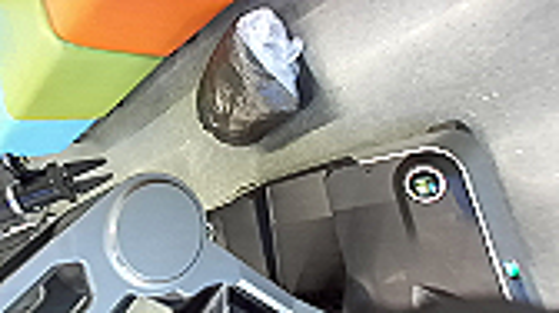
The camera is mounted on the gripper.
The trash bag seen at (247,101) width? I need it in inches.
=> 9.9
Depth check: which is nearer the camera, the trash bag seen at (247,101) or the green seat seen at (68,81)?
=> trash bag
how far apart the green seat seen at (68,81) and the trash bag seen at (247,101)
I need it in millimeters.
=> 679
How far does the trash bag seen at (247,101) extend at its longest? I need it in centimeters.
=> 35.7
